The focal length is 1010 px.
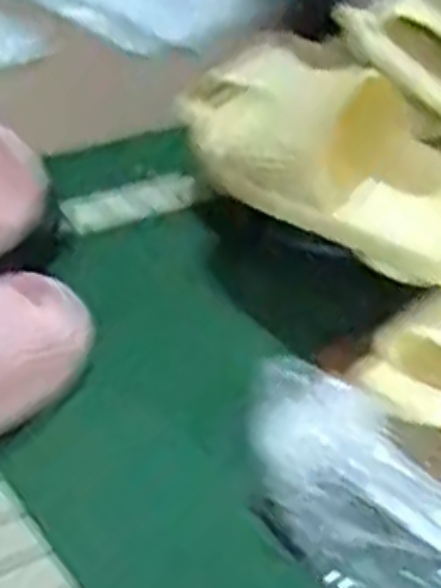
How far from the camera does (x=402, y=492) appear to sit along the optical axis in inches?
21.83

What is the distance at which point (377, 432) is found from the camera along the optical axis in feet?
1.87

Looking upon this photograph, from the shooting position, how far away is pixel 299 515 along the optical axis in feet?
1.77

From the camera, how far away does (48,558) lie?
52.2cm

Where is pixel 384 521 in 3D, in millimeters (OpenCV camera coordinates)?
(89, 124, 546)

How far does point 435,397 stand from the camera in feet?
2.03

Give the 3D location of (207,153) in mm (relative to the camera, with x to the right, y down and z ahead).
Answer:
(-11, -105, 791)

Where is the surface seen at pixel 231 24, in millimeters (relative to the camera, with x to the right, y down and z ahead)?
(12, -357, 1418)

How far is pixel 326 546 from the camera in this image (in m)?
0.53

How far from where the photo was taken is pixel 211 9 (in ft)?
4.68

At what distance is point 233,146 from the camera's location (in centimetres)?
78.7

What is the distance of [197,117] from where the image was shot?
0.80 metres
